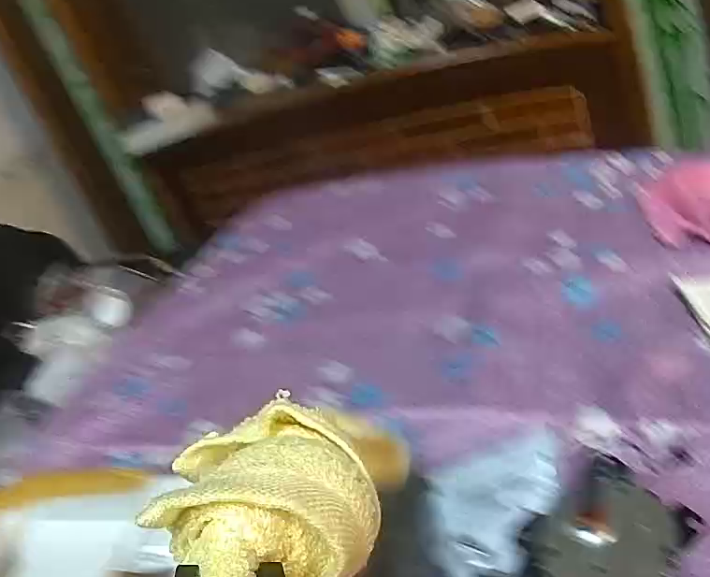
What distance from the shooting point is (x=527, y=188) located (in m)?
0.586

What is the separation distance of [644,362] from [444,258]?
0.710ft

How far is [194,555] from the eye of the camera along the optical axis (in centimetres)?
12.0

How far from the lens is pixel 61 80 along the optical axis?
4.532ft

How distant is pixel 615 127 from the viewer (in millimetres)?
1118

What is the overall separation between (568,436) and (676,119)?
1233 mm

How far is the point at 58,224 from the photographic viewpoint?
5.128 feet

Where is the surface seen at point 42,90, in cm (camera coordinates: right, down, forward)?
(-77.3, -57.1, 134.2)

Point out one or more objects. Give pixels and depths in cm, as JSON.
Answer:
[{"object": "yellow cloth", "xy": [283, 505], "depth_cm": 12.9}]

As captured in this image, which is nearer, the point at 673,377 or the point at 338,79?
the point at 673,377

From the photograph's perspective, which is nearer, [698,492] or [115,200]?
[698,492]

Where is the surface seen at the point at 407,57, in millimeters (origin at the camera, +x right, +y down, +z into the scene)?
(131, -492, 1180)

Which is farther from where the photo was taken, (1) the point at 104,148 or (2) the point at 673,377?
(1) the point at 104,148

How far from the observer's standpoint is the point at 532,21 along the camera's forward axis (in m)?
1.118

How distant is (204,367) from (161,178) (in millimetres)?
1139

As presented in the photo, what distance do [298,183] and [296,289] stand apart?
87.1 cm

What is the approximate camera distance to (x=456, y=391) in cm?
34.7

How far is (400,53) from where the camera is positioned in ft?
3.890
